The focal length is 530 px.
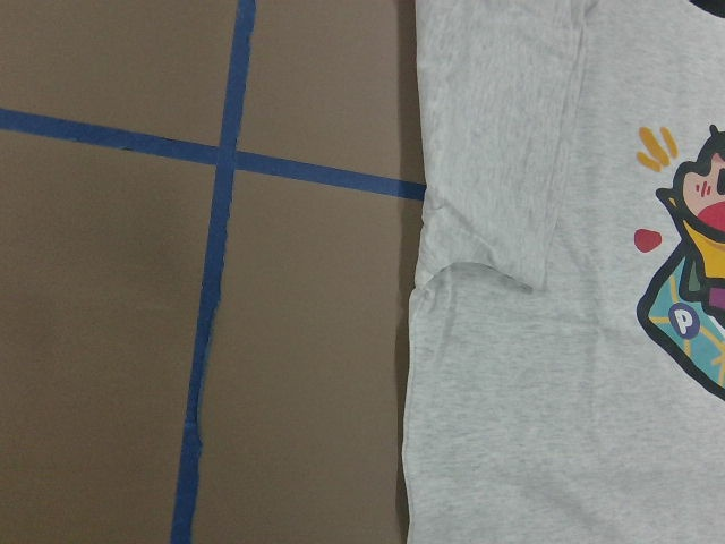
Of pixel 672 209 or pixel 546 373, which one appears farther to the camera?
pixel 672 209

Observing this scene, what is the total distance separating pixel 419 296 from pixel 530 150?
117 millimetres

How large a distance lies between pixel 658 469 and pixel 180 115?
35.0cm

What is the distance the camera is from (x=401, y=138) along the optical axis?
30.4 centimetres

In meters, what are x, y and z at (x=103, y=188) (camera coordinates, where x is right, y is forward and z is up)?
(-0.125, 0.254, 0.042)

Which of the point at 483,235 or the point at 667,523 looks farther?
the point at 667,523

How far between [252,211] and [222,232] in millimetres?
19

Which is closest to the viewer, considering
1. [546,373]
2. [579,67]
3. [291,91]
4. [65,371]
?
[65,371]

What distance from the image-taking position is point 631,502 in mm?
320

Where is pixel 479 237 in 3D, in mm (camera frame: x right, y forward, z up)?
(66, 296, 21)

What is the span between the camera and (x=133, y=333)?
0.824 feet

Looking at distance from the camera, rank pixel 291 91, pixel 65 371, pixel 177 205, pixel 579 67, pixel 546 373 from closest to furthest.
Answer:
pixel 65 371
pixel 177 205
pixel 291 91
pixel 546 373
pixel 579 67

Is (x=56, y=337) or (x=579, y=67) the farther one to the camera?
(x=579, y=67)

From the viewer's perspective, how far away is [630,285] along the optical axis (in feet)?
1.104

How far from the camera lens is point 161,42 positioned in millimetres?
269

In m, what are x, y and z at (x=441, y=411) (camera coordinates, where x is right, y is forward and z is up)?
(0.043, 0.289, -0.075)

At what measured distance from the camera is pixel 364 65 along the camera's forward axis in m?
0.301

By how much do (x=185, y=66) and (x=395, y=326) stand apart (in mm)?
176

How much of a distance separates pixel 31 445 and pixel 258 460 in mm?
101

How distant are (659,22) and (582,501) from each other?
33.0cm

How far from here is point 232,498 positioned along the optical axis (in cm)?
25.6

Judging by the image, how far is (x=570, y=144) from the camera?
0.333 m

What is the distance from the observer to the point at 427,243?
28.7cm
